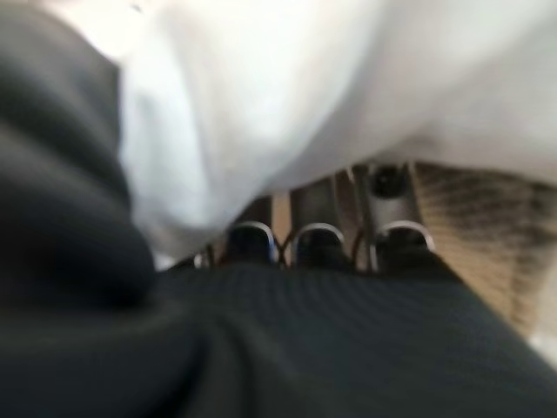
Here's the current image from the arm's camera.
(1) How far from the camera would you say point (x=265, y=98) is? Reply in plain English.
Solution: The camera is 7.1 cm from point (x=265, y=98).
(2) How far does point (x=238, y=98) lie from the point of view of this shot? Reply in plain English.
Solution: Point (x=238, y=98) sits about 7.2 cm away.
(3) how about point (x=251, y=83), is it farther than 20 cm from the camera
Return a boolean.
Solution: False
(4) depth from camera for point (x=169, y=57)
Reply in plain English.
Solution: 7.2 cm or so.
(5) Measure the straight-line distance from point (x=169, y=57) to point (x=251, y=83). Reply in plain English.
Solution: About 2.3 cm apart.
